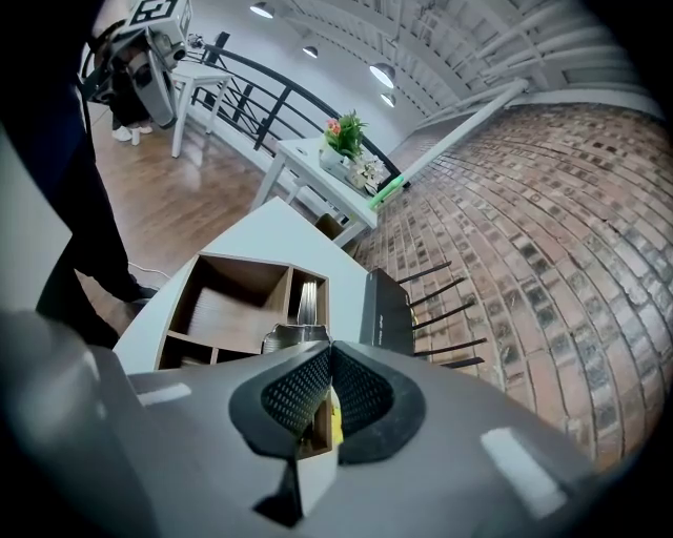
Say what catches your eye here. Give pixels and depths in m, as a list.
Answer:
- organiser (226, 262): 0.165 m

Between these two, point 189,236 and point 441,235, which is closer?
point 441,235

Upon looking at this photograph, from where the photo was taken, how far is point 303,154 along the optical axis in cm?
63.5

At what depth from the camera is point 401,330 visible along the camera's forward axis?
1.227 feet

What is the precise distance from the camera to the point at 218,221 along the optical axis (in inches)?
39.58

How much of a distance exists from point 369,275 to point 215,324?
0.388 metres

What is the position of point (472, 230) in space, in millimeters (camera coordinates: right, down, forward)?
(567, -138, 522)

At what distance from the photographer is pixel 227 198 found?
45.19 inches

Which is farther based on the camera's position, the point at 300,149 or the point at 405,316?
the point at 300,149

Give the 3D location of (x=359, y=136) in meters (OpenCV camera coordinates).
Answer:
(0.111, -0.572, 0.590)

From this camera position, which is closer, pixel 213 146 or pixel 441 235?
pixel 441 235

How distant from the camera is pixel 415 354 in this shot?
368 millimetres

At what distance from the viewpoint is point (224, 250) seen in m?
0.241

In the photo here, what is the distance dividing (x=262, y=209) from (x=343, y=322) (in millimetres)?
315

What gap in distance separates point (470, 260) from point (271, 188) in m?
0.950

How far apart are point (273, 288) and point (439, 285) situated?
1.878ft

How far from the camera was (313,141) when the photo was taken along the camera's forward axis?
0.843 metres

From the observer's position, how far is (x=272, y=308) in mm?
175
